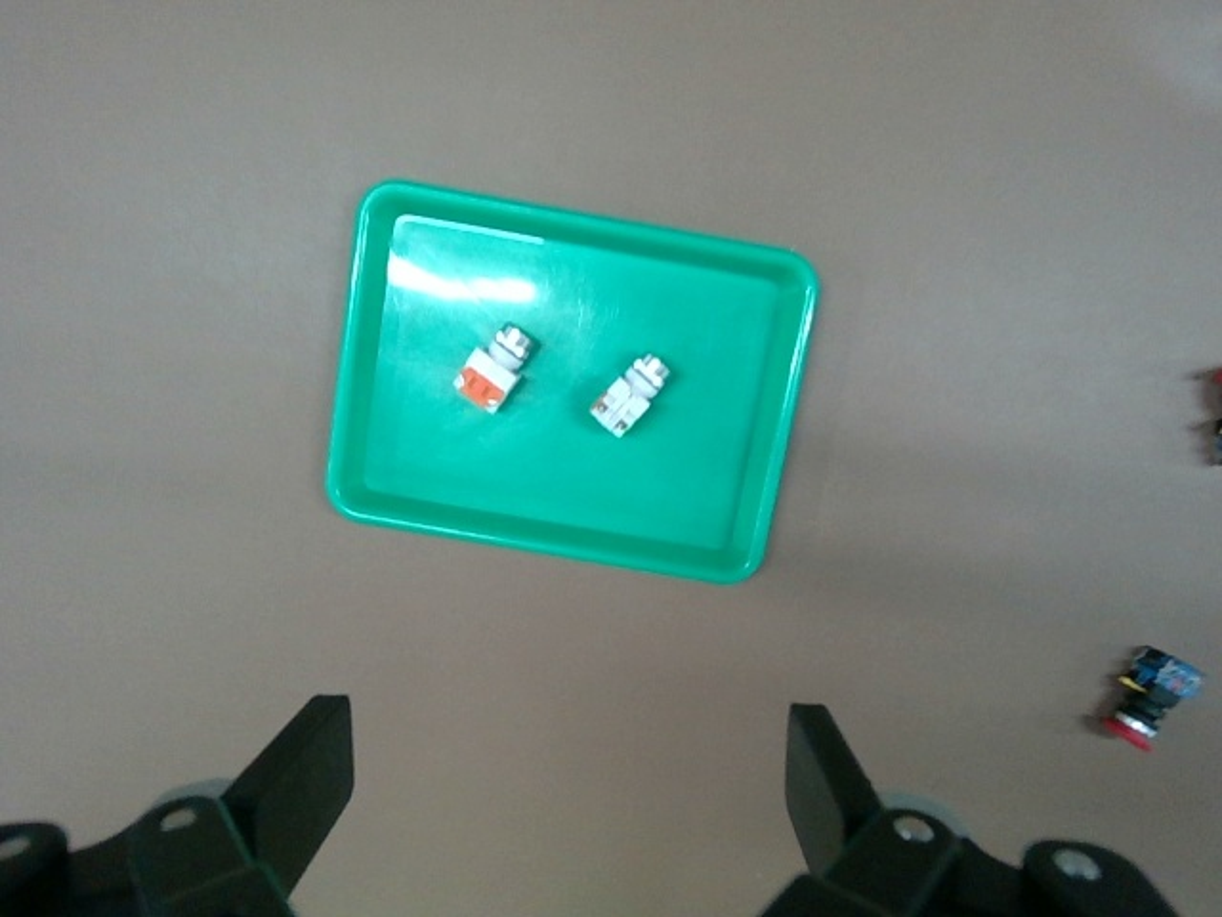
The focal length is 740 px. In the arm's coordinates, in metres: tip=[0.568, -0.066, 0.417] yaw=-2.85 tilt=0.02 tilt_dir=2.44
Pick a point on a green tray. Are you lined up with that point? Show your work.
Green tray: pixel (673, 497)
Going straight down, the gripper lands at: (597, 488)
Error right in the image ≈ 0.059 m
Error up in the image ≈ -0.009 m
Image right, in the arm's axes = (cos(yaw), sin(yaw)) = (cos(-2.85), sin(-2.85)) = (-0.958, -0.287)
Image up, in the arm's axes = (-sin(yaw), cos(yaw)) = (0.287, -0.958)
Move = error right · image right + error up · image up = 0.059 · (-0.958, -0.287) + (-0.009) · (0.287, -0.958) = (-0.059, -0.008) m
Goal = tip + move = (0.568, -0.066) + (-0.059, -0.008) = (0.509, -0.074) m
Length of the move = √((-0.059)² + (-0.008)²) = 0.060 m
Lined up (within 0.02 m)? 0.060 ≥ 0.02, so no
